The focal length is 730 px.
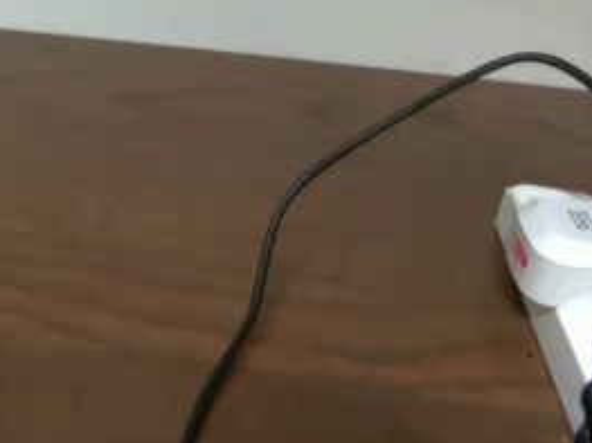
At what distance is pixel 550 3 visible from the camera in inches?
22.90

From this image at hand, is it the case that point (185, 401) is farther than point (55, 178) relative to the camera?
No

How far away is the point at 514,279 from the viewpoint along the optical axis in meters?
0.400

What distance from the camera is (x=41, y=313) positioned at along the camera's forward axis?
33.4 centimetres

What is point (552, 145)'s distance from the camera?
0.526m

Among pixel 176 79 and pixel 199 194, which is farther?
pixel 176 79

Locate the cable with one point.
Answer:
(246,327)

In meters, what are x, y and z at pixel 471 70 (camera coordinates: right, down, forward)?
(0.142, -0.124, 0.612)

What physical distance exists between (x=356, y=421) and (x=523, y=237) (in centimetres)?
11.6

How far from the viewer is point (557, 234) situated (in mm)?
340

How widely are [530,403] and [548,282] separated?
0.175 feet

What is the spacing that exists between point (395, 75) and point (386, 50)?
0.080 ft

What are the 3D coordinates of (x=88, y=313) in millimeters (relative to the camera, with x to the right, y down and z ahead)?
(-98, 43, 338)

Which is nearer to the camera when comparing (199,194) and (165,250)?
(165,250)

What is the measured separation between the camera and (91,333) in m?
0.328

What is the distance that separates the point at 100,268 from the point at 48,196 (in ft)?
0.238

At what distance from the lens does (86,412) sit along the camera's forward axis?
29.4 centimetres

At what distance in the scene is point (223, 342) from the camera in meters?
0.336
